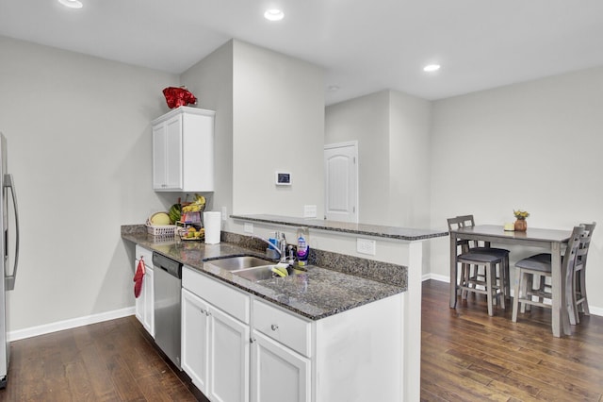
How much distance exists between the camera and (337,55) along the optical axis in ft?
11.6

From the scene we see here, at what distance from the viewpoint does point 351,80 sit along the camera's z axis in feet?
14.2

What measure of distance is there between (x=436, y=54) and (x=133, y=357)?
3855 mm

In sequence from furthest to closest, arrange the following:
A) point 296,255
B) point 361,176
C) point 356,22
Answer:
1. point 361,176
2. point 356,22
3. point 296,255

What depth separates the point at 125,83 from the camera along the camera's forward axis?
3.68m

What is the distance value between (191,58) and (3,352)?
9.45 feet

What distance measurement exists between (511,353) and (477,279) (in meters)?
1.49

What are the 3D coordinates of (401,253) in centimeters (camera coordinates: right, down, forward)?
(53, 27, 186)

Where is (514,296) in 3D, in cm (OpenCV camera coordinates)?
(216, 97, 359)

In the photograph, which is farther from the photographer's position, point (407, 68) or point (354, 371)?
point (407, 68)

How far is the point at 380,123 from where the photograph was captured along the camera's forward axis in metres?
4.80

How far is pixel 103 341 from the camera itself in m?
3.12

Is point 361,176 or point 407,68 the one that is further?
point 361,176

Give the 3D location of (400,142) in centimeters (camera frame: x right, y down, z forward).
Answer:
(135, -79, 483)

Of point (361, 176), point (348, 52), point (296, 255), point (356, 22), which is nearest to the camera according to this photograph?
point (296, 255)

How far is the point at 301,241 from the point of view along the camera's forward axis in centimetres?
235

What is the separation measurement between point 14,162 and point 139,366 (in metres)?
2.09

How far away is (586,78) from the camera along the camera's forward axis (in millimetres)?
3914

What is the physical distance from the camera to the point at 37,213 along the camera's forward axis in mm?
3238

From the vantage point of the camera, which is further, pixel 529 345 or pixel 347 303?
pixel 529 345

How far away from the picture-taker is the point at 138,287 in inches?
120

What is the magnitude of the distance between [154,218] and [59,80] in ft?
5.04

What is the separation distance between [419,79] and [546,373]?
10.6ft
